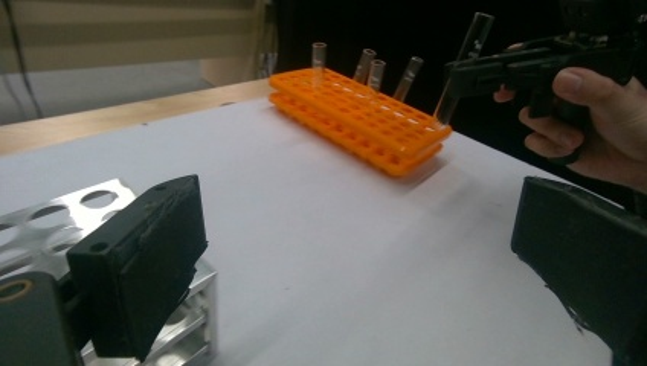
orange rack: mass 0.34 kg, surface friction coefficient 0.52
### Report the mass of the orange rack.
The orange rack has a mass of 0.34 kg.

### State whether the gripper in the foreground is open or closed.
The gripper is open.

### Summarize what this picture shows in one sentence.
A hand with a black gripping tool reaches toward a clear tube in a rack on a white table, with a metal rack nearby.

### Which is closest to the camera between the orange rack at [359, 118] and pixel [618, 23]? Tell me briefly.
Pixel [618, 23], I think.

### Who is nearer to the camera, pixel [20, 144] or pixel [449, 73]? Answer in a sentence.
Pixel [449, 73] is closer to the camera.

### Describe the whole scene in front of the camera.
An orange rack holding several clear tubes stands on a white tabletop, and a silver metal rack with round holes sits at the lower left. At the right, a hand holds a black gripping device near one of the tubes. Two dark gripper jaws show in the foreground.

